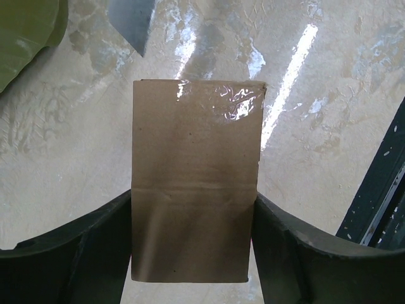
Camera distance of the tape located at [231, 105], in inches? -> 4.5 in
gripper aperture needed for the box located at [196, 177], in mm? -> 61 mm
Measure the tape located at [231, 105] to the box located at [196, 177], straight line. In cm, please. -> 3.9 cm
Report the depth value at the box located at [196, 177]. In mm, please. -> 119 mm
